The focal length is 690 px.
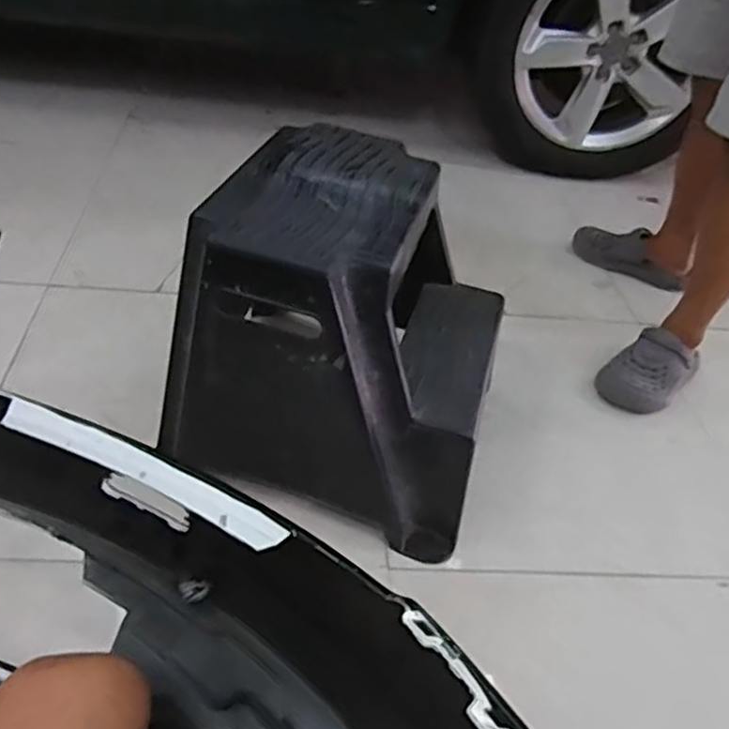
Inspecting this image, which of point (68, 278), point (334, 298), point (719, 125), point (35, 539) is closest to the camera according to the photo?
point (334, 298)

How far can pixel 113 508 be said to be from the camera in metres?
0.624

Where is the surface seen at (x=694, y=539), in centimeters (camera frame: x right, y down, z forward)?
(48.4, 25.7, 104.8)

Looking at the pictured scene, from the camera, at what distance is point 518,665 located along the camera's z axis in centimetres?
82.4

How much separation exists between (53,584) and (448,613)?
1.664 ft

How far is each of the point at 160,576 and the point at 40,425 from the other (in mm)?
176

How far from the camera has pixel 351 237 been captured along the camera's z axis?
2.625ft

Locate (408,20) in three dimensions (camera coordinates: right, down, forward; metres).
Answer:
(0.150, -1.177, 2.334)

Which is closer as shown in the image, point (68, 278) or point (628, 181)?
point (68, 278)

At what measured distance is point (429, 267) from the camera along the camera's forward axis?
1.110 m

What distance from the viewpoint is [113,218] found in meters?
1.548

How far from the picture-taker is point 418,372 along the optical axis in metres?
0.956

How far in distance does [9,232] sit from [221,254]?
0.799 m

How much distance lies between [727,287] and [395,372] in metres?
0.714

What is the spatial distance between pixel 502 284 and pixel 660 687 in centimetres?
85.3

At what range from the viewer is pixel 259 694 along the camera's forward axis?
538 millimetres

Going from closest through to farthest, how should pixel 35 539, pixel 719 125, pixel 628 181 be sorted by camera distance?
pixel 35 539
pixel 719 125
pixel 628 181

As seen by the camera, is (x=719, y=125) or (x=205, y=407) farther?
(x=719, y=125)

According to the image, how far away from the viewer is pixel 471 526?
101.7 cm

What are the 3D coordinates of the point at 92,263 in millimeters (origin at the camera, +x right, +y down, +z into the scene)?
(-589, -220, 1462)

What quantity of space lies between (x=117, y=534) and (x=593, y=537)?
2.278 feet

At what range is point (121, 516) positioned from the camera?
2.054ft

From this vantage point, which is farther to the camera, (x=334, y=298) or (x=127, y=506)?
(x=334, y=298)
